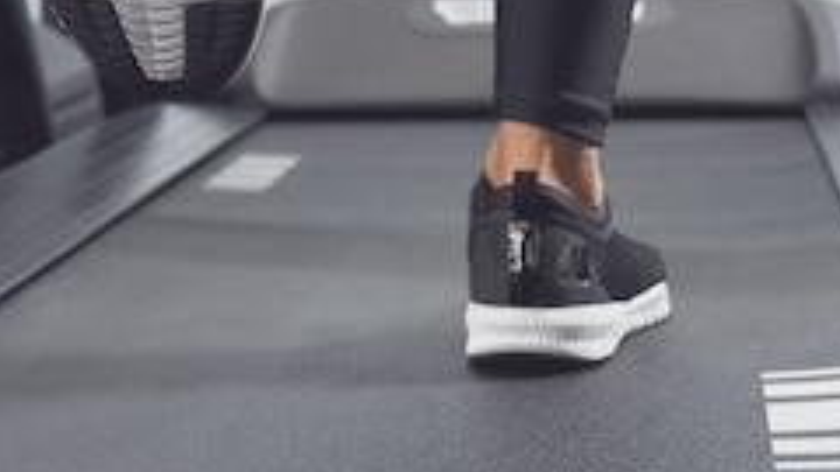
The picture puts the white midsole @ (561, 326) at a depth of 1.48 m.
From the lens, the white marking on treadmill belt @ (824, 421) is about 1.40 m away.
From the white midsole @ (561, 326) to the white marking on treadmill belt @ (824, 421) it is 0.15 m.
